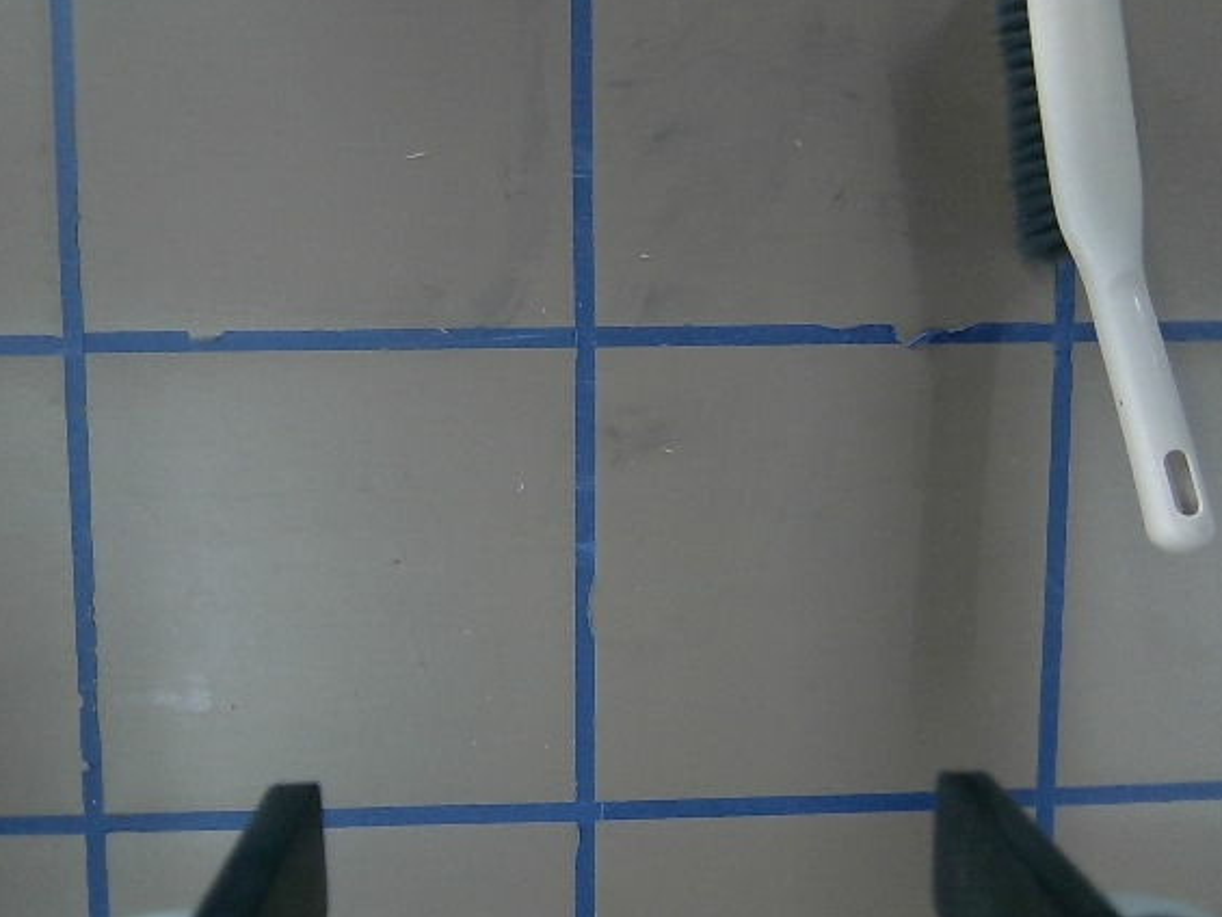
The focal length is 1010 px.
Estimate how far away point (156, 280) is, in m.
0.476
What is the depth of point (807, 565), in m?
0.501
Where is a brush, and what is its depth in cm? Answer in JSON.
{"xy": [1076, 156], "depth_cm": 43.5}
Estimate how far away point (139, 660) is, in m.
0.493
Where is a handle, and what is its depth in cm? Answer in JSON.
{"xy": [1177, 513], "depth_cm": 41.5}
